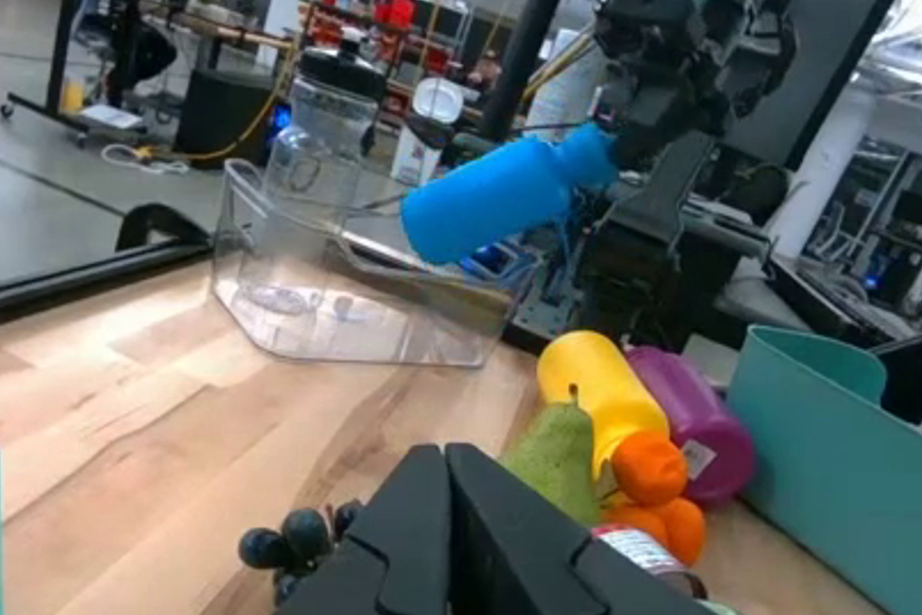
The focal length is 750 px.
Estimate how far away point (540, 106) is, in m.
1.188
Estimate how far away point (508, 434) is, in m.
0.538
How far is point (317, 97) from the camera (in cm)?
55.5
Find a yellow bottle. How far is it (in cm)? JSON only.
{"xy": [583, 361], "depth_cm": 55.4}
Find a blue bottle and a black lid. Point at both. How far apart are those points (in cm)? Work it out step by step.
Blue bottle: pixel (501, 196), depth: about 59.0 cm
Black lid: pixel (338, 69), depth: about 56.1 cm
Difference across the image: about 15.6 cm
Depth difference = 59.0 - 56.1 = 2.9 cm
Straight-line distance = sqrt(difference across the image^2 + depth difference^2) = sqrt(15.6^2 + 2.9^2) = 15.9 cm
